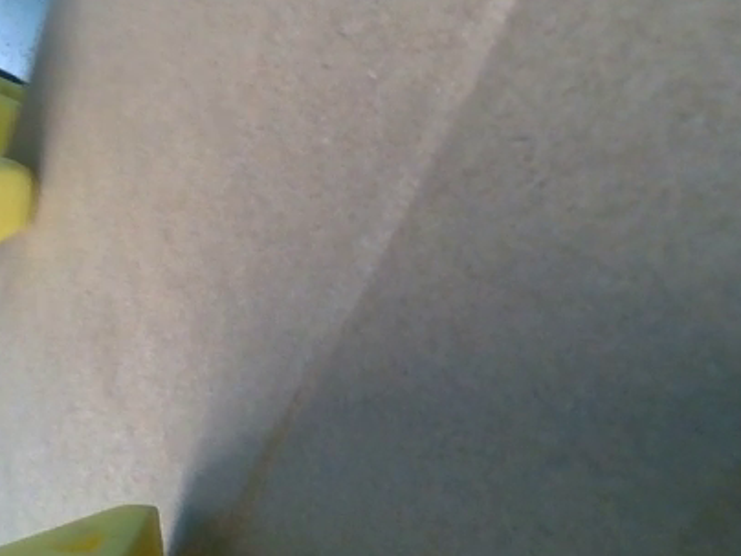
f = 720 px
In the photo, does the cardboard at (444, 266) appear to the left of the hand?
no
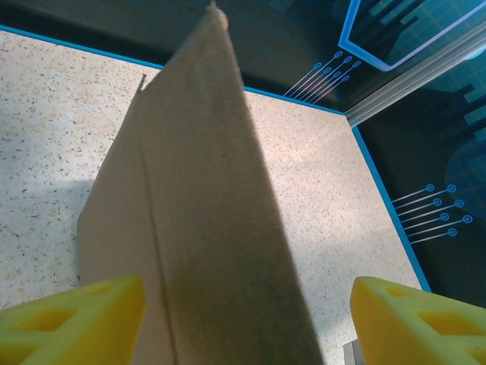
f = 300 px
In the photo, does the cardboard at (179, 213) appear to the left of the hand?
yes
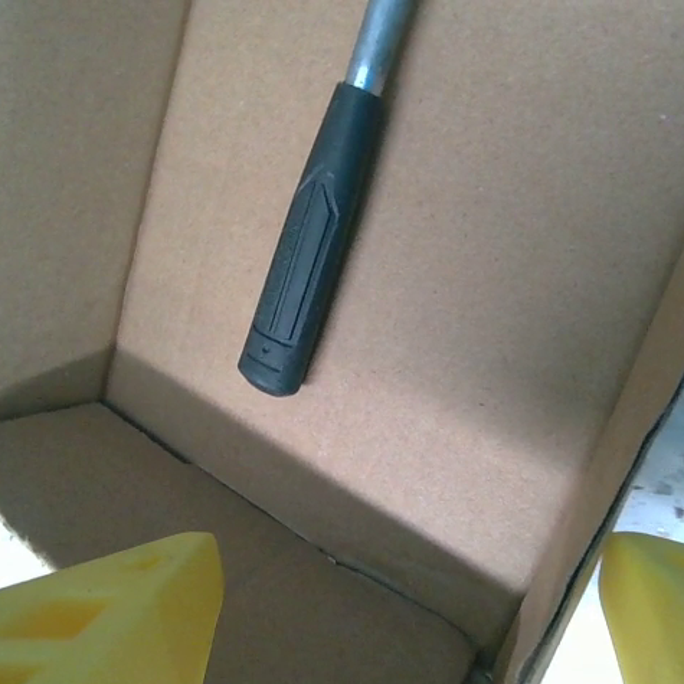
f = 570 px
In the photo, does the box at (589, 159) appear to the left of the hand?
no
